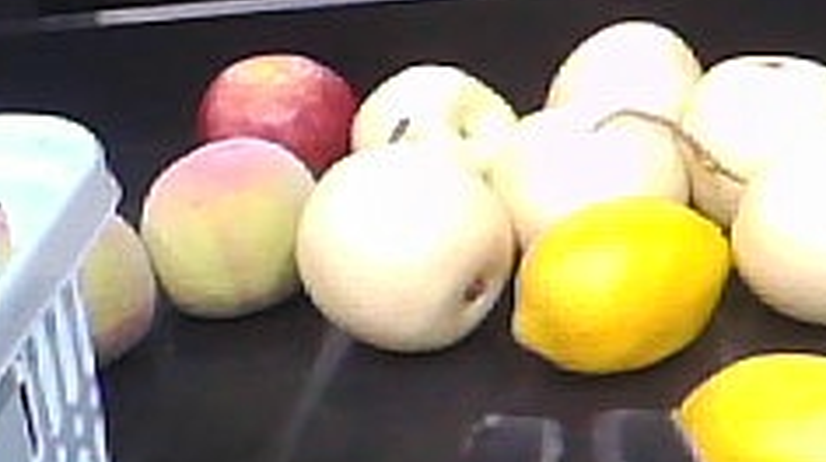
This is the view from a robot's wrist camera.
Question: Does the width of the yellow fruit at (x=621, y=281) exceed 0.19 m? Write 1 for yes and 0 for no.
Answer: 0

